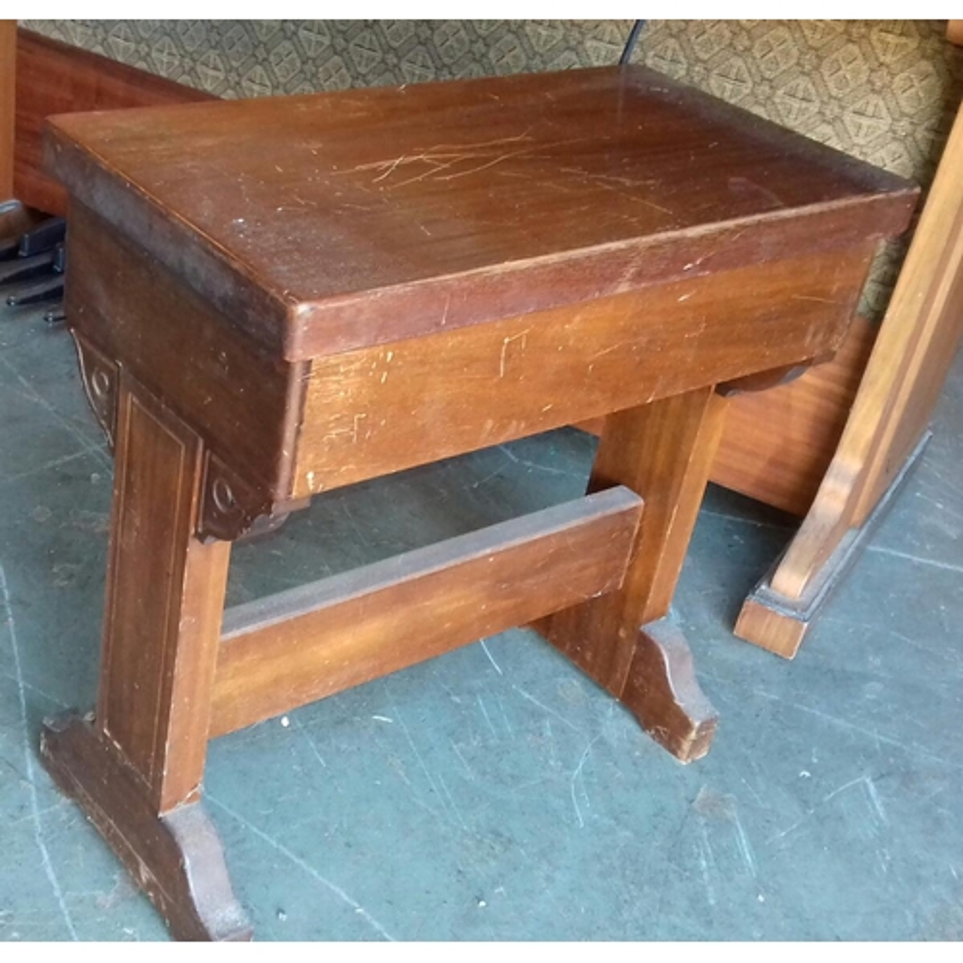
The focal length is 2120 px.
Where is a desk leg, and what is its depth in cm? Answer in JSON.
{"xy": [156, 678], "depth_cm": 172.7}
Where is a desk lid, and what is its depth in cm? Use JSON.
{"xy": [463, 199], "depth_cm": 159.5}
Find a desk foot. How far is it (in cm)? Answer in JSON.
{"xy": [147, 834], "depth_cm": 179.5}
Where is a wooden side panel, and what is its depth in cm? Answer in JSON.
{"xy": [567, 363], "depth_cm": 160.1}
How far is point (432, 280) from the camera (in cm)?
146.1
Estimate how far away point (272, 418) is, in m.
1.470
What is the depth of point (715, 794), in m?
2.038
